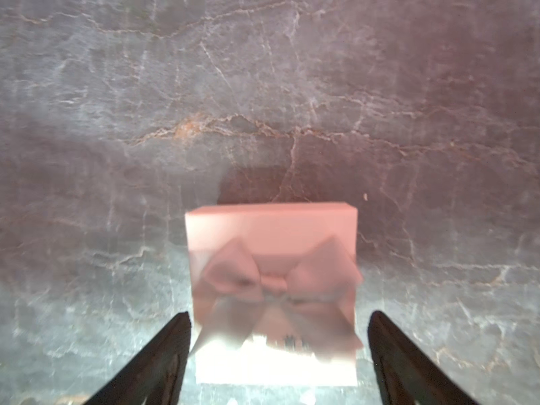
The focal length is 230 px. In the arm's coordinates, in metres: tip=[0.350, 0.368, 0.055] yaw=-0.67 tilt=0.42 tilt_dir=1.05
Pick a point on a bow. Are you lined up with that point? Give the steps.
Bow: at (308, 291)
Spot straight below the gripper: (277, 327)
Offset right in the picture ≈ 0.012 m
Offset up in the picture ≈ 0.015 m
Picture right, in the arm's axes = (cos(yaw), sin(yaw)) = (cos(-0.67), sin(-0.67)) = (0.784, -0.621)
Picture up, in the arm's axes = (-sin(yaw), cos(yaw)) = (0.621, 0.784)
Move = offset right * picture right + offset up * picture up = 0.012 * (0.784, -0.621) + 0.015 * (0.621, 0.784) = (0.019, 0.004) m
New position = tip + move = (0.350, 0.368) + (0.019, 0.004) = (0.369, 0.372) m
Length of the move = sqrt(0.019^2 + 0.004^2) = 0.019 m
Lined up (within 0.02 m)? 0.019 < 0.02, so yes
